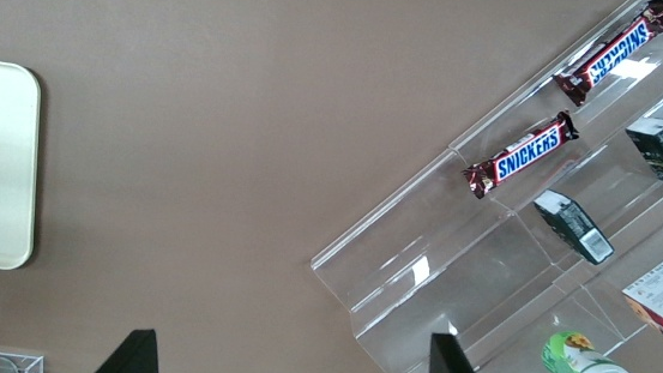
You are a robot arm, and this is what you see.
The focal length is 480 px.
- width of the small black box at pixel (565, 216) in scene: 3.5 centimetres
